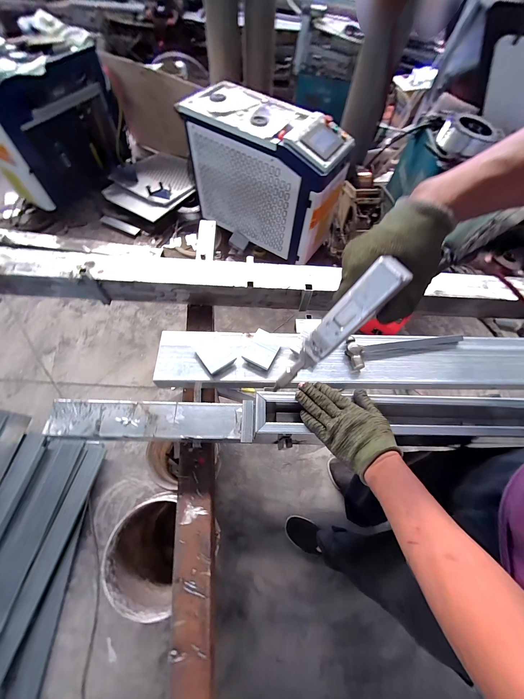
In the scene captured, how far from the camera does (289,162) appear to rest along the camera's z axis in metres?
1.227

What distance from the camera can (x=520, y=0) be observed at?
1.507 meters

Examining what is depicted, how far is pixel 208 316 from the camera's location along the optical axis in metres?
0.833

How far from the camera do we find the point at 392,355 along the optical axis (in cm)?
72.5

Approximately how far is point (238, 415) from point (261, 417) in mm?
109

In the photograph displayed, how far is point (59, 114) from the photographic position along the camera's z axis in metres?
1.469

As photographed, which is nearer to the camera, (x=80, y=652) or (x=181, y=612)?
(x=181, y=612)

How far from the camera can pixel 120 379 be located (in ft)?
4.492

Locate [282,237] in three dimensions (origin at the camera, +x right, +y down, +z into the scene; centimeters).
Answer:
(12.5, -68.5, 158.6)

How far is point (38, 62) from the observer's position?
128.7 cm

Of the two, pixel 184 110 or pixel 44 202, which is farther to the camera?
pixel 44 202

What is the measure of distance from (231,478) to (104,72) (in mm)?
2408

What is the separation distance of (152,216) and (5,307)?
102.9cm

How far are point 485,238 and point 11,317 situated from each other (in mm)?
2066

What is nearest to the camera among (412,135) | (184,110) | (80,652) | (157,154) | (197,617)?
(197,617)

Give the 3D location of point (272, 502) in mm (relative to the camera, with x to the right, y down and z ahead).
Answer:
(46, 691, 1168)

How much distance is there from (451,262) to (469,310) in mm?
654

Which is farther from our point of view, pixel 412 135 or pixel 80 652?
pixel 412 135

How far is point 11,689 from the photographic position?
0.852m

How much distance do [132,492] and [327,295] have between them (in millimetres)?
1159

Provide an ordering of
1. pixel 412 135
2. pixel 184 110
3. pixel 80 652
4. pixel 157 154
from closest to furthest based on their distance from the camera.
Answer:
1. pixel 80 652
2. pixel 184 110
3. pixel 412 135
4. pixel 157 154

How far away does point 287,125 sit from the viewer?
1248mm

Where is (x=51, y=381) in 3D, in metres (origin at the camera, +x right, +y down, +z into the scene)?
(-1.076, 0.163, 1.324)
